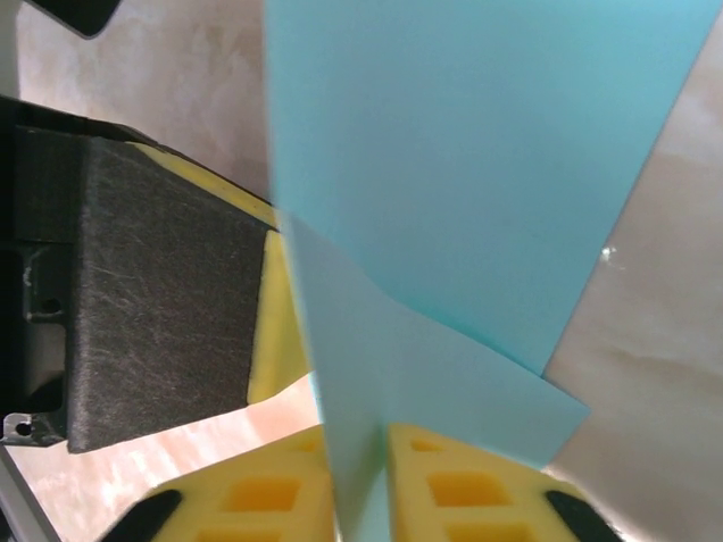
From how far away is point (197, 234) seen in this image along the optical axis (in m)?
0.073

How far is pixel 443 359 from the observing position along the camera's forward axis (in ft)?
0.362

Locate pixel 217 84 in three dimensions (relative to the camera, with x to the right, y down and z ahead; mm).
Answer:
(-49, -64, 153)

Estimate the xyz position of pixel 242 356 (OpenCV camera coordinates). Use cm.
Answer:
(-2.1, 1.5, 8.0)

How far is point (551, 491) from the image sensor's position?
0.205ft

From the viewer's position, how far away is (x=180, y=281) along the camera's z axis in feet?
0.244

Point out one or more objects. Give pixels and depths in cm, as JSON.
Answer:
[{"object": "sheet", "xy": [476, 168], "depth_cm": 10.7}]

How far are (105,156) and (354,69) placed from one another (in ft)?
0.247

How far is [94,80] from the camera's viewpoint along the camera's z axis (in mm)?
198

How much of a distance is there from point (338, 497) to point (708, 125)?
0.309 feet

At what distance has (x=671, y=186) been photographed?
0.277 feet

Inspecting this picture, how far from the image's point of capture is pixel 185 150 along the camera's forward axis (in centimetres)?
16.4

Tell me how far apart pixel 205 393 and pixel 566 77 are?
0.315 ft

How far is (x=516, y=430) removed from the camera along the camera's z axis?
10.3cm

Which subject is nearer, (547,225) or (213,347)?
(213,347)

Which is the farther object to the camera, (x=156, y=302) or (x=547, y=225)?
(x=547, y=225)
